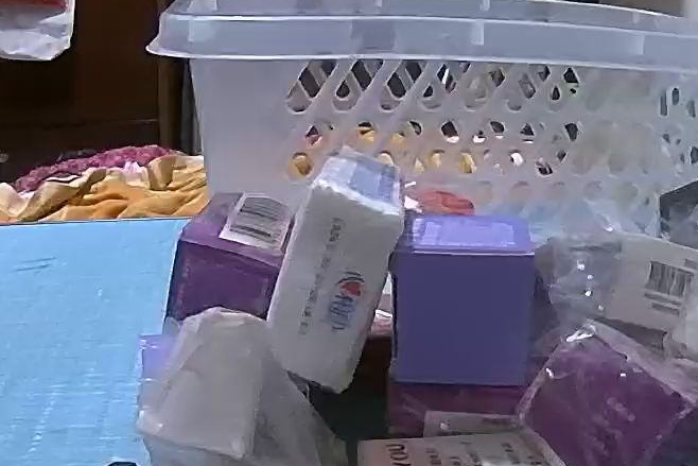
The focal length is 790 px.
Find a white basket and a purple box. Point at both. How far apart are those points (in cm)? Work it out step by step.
White basket: at (534, 108), depth ~ 29.9 cm
Purple box: at (463, 271), depth ~ 21.8 cm
Difference in the image plane ~ 7.3 cm
Depth difference = 29.9 - 21.8 = 8.1 cm
Distance = sqrt(difference in the image plane**2 + depth difference**2) = sqrt(7.3**2 + 8.1**2) = 10.9 cm
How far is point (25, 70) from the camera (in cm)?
228.5
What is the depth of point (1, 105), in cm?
231.2
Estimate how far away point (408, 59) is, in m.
0.269
